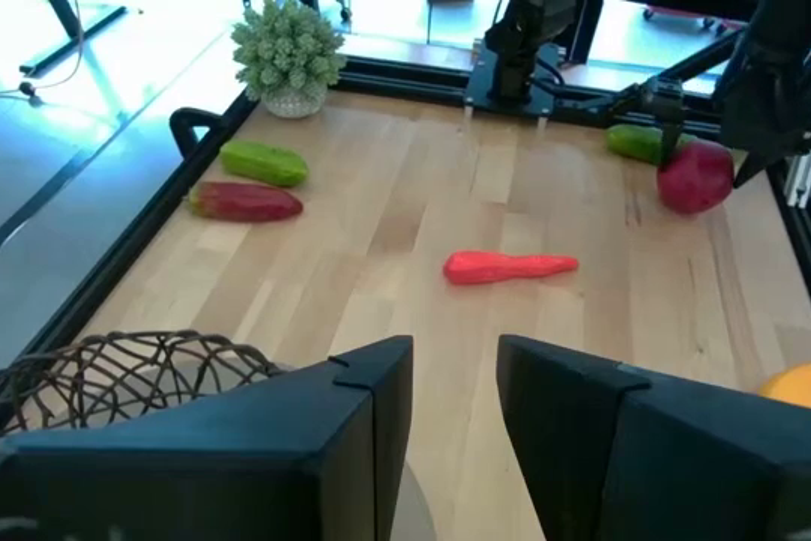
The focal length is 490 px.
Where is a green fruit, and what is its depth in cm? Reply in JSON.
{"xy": [253, 160], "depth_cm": 59.9}
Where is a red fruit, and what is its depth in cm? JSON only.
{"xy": [694, 181], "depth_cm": 54.5}
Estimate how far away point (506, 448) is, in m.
0.40
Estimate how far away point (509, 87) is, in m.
0.70
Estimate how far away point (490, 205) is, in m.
0.61
